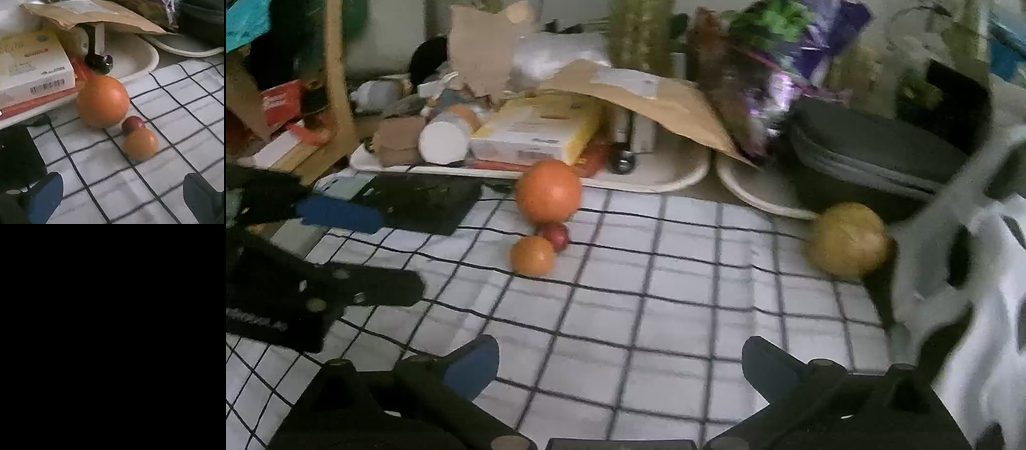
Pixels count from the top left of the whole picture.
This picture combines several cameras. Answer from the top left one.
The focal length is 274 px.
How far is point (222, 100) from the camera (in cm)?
31.6
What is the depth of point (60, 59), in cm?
30.9
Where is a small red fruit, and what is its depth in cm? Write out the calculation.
Position in the image: (133, 124)
Opposite edges: (121, 128), (142, 119)
Size in the image = sqrt((142 - 121)^2 + (128 - 119)^2) = 23 px
Actual size ≈ 2.1 cm
Distance from the camera = focal length * actual size / size in the image = 274 * 2.1 / 23 = 25.0 cm
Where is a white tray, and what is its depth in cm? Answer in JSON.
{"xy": [137, 62], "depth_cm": 35.8}
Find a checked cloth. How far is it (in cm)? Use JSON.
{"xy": [199, 128], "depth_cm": 28.1}
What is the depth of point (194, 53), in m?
0.36
